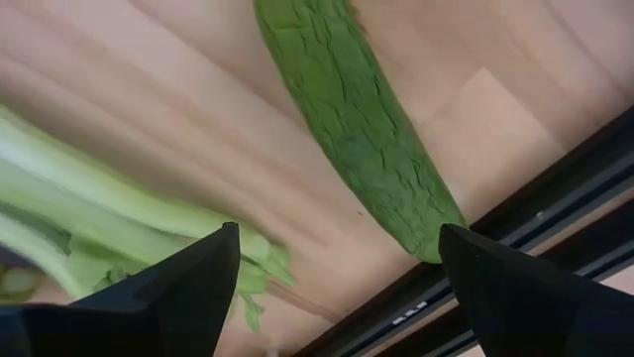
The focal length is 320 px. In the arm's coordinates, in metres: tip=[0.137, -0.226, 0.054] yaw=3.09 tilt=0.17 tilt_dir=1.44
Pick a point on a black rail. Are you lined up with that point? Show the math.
Black rail: pixel (555, 207)
Spot straight below the gripper: (341, 187)
Offset right in the picture ≈ 0.111 m
Offset up in the picture ≈ -0.022 m
Picture right, in the arm's axes = (cos(yaw), sin(yaw)) = (cos(3.09), sin(3.09)) = (-0.999, 0.052)
Picture up, in the arm's axes = (-sin(yaw), cos(yaw)) = (-0.052, -0.999)
Move = offset right × picture right + offset up × picture up = 0.111 × (-0.999, 0.052) + (-0.022) × (-0.052, -0.999) = (-0.110, 0.028) m
Goal = tip + move = (0.137, -0.226) + (-0.110, 0.028) = (0.027, -0.198) m
Length of the move = √((-0.110)² + 0.028²) = 0.114 m
Lined up (within 0.02 m)? 0.114 ≥ 0.02, so no
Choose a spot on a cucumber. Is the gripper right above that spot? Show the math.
Cucumber: pixel (367, 118)
Spot straight below the gripper: (341, 187)
Offset right in the picture ≈ 0.008 m
Offset up in the picture ≈ 0.030 m
Picture right, in the arm's axes = (cos(yaw), sin(yaw)) = (cos(3.09), sin(3.09)) = (-0.999, 0.052)
Picture up, in the arm's axes = (-sin(yaw), cos(yaw)) = (-0.052, -0.999)
Move = offset right × picture right + offset up × picture up = 0.008 × (-0.999, 0.052) + 0.030 × (-0.052, -0.999) = (-0.010, -0.030) m
Goal = tip + move = (0.137, -0.226) + (-0.010, -0.030) = (0.127, -0.256) m
Length of the move = √((-0.010)² + (-0.030)²) = 0.032 m
Lined up (within 0.02 m)? 0.032 ≥ 0.02, so no
